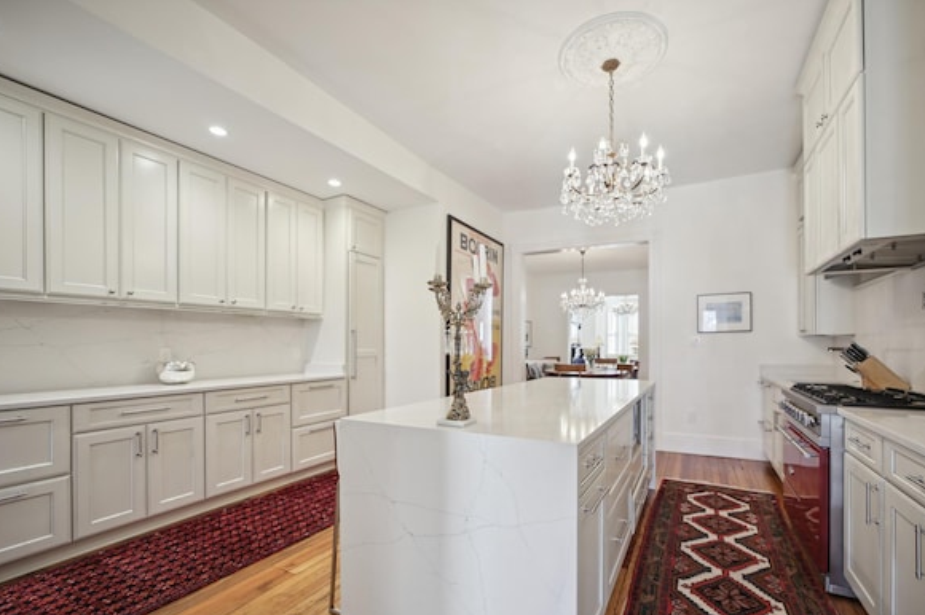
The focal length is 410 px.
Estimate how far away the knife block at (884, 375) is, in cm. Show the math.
Edge pixels: (865, 358), (906, 391)
Actual span ≈ 31.9 cm
Span in pixels = √((906 − 865)² + (391 − 358)²) = 53 px
Distance from the camera = focal length × actual span ÷ span in pixels = 410 × 31.9 ÷ 53 = 246.8 cm
